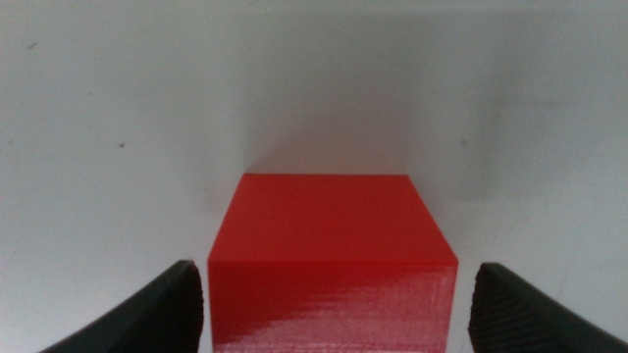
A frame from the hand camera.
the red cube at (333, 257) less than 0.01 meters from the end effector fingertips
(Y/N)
N
